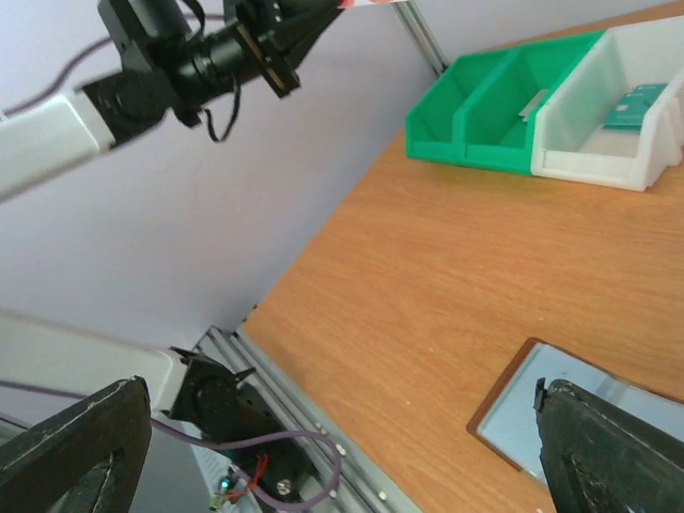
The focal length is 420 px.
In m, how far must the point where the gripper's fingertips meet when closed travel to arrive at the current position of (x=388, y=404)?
0.365

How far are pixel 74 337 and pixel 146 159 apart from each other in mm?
384

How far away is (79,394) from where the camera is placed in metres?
0.364

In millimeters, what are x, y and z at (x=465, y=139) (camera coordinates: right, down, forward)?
(169, -152, 560)

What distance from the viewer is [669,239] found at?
361 millimetres

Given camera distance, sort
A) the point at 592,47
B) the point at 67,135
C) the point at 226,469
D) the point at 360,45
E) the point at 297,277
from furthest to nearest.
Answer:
the point at 360,45 → the point at 297,277 → the point at 226,469 → the point at 592,47 → the point at 67,135

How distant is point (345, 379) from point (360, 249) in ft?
0.714

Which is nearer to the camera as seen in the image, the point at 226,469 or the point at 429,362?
the point at 429,362

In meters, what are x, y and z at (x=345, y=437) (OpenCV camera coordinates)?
(0.007, 0.195, 0.443)

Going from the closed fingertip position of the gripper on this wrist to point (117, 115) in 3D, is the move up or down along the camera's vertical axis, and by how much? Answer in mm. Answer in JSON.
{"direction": "up", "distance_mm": 155}

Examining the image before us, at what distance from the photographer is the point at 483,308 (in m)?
0.436

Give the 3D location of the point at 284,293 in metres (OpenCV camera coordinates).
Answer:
(-0.090, 0.067, 0.703)

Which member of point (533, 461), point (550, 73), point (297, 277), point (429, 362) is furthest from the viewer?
point (297, 277)

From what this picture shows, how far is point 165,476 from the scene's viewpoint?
0.593 meters

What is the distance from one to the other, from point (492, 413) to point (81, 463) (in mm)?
341

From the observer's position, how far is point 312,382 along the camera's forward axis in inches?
20.74

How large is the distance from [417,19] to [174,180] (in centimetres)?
58.5

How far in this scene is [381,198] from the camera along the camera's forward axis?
2.306 ft

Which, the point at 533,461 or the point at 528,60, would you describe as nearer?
the point at 533,461

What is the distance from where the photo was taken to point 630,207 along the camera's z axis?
404mm

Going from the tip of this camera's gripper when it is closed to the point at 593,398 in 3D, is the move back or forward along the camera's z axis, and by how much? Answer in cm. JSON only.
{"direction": "back", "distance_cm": 1.8}

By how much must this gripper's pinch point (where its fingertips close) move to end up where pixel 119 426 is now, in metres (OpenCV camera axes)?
(-0.044, 0.001, -0.012)

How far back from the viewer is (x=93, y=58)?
60.3cm

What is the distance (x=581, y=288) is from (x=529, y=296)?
0.047m

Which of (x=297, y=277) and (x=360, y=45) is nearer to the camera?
(x=297, y=277)

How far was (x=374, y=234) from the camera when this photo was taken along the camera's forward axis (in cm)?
64.7

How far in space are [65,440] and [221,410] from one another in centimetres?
39.8
